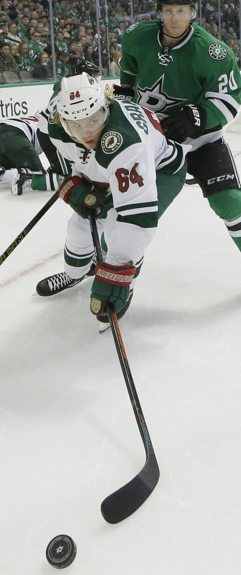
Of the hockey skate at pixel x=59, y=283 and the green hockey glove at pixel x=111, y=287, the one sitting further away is the hockey skate.
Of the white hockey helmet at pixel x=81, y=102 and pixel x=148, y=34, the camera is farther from pixel x=148, y=34.
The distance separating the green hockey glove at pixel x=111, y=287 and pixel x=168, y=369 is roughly 0.41 metres.
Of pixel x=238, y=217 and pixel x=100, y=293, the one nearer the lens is pixel x=100, y=293.
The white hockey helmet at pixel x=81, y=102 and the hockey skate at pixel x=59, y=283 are 1.06 metres apart.
